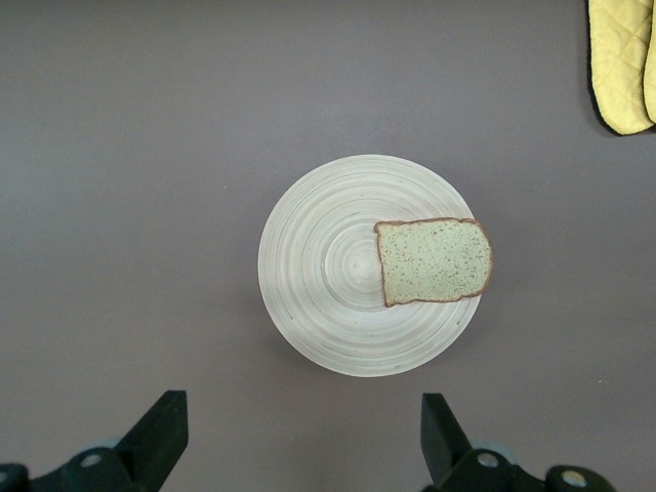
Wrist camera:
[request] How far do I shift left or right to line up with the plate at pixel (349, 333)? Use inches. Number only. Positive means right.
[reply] +1.3
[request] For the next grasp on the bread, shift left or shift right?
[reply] right
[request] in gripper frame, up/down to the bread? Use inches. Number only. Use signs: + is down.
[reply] -0.7
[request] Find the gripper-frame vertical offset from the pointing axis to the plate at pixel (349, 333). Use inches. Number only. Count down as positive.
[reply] +3.2
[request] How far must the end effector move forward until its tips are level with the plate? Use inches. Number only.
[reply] 14.4
